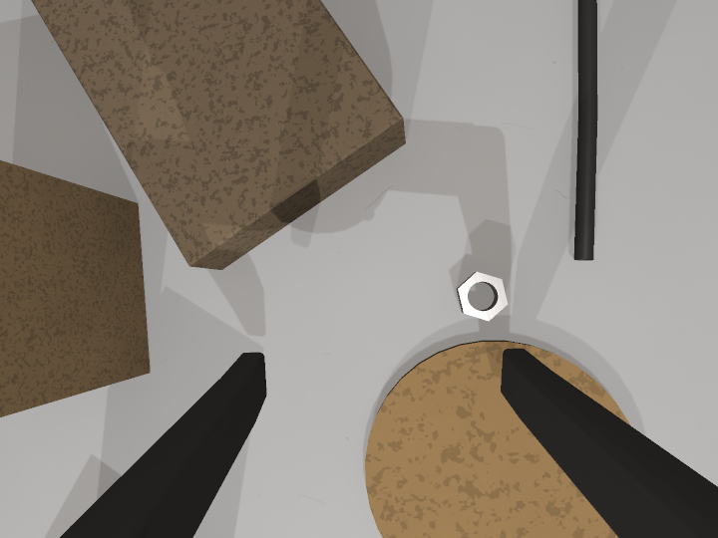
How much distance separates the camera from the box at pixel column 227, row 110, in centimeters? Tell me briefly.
That's 15.5 centimetres.
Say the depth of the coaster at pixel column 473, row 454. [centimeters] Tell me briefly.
Its depth is about 15.9 centimetres.
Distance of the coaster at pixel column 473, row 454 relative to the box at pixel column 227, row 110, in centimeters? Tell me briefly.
Around 15.4 centimetres, point to point.
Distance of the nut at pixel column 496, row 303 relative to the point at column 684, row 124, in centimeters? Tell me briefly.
9.6 centimetres
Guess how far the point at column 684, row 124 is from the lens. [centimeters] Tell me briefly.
Somewhere near 15.9 centimetres.
